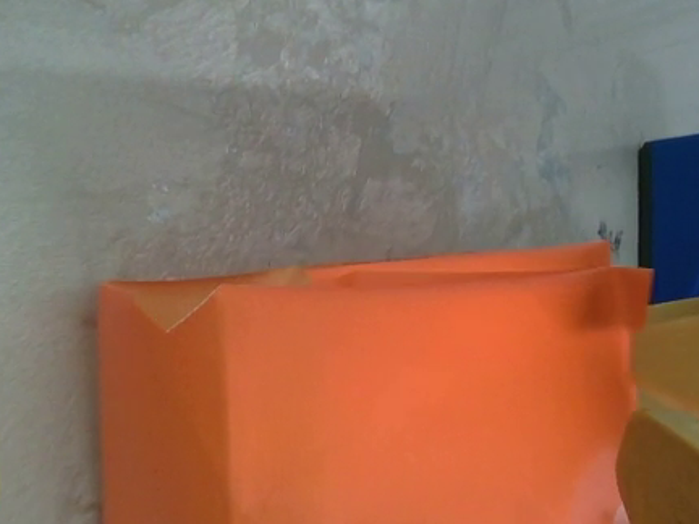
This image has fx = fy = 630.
range to the surface at 206,201: 0.18m
closer to camera (the surface at 303,88 vs the surface at 690,188): the surface at 303,88
the surface at 222,97 depth: 0.19m
